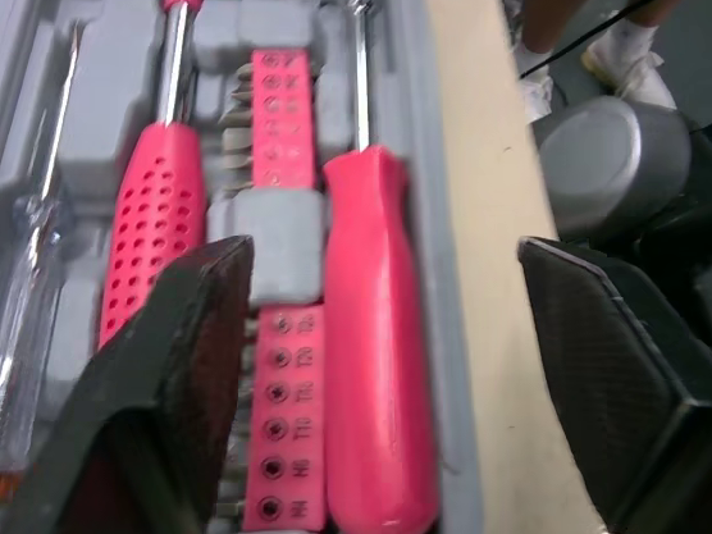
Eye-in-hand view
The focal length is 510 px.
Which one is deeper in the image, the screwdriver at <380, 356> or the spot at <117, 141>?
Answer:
the spot at <117, 141>
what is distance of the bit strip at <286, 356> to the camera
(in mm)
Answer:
about 108mm
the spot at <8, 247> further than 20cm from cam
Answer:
no
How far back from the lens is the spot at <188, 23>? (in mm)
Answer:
about 145mm
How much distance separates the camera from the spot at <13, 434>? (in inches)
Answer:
about 4.1in
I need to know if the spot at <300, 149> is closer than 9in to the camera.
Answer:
yes
